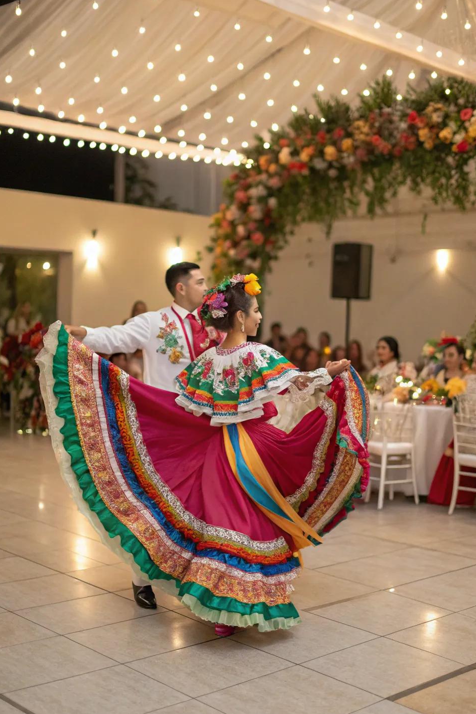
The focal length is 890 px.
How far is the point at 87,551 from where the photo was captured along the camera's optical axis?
199 inches

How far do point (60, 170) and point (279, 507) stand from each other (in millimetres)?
8908

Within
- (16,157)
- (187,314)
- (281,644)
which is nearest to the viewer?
(281,644)

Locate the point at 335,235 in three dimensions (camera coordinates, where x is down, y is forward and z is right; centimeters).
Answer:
(-186, 1365, 149)

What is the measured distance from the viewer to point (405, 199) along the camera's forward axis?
12.6 meters

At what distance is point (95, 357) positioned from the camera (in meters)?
3.88

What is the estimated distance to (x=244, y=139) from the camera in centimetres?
1087

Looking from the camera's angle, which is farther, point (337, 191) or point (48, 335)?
point (337, 191)

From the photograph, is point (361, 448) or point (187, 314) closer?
point (361, 448)

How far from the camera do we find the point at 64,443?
3782mm

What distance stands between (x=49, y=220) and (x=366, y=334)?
4909mm

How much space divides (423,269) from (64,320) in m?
5.04

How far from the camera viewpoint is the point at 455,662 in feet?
11.5

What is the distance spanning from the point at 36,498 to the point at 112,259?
628 cm

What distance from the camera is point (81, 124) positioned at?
10.5 meters

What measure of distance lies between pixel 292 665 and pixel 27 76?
275 inches

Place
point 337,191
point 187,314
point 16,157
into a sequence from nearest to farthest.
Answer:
point 187,314, point 337,191, point 16,157

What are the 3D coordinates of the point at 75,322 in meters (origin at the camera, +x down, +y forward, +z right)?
(-0.46, 12.04, -2.20)

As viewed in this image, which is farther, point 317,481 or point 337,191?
point 337,191

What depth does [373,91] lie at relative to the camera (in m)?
8.10

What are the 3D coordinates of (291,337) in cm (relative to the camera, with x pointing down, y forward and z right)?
(-27, 1256, 76)

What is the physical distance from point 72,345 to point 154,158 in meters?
9.40

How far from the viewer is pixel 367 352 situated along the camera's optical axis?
518 inches
